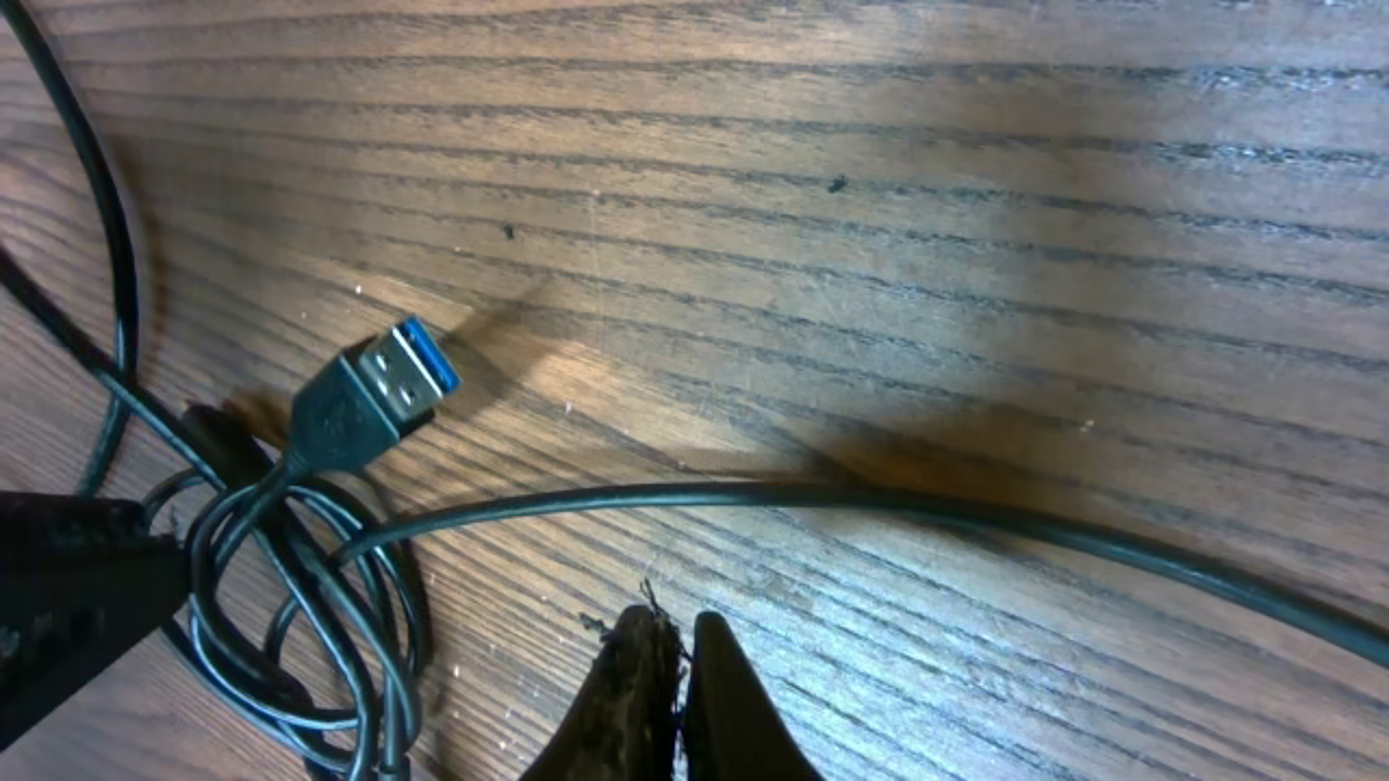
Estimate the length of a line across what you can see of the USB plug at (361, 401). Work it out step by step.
Physical size ~ 1.6 cm
Endpoints: (332, 361), (393, 446)
Size in the image = sqrt((393 - 332)**2 + (446 - 361)**2) = 105 px
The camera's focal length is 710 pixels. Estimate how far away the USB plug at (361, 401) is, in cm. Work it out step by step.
Depth = focal length * physical size / size in the image = 710 * 1.6 / 105 = 10.8 cm
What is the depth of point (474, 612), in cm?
15.3
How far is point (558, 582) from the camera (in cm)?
14.1
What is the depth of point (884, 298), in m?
0.102
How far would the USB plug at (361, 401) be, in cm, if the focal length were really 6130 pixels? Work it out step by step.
Depth = focal length * physical size / size in the image = 6130 * 1.6 / 105 = 93.4 cm
